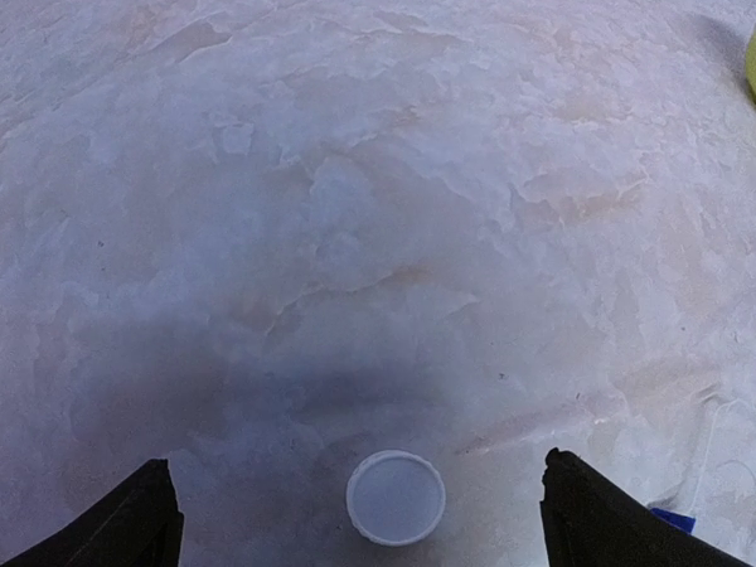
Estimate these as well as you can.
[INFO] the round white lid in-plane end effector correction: right by 0.4 in, down by 1.0 in
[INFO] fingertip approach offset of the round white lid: 0.5 in
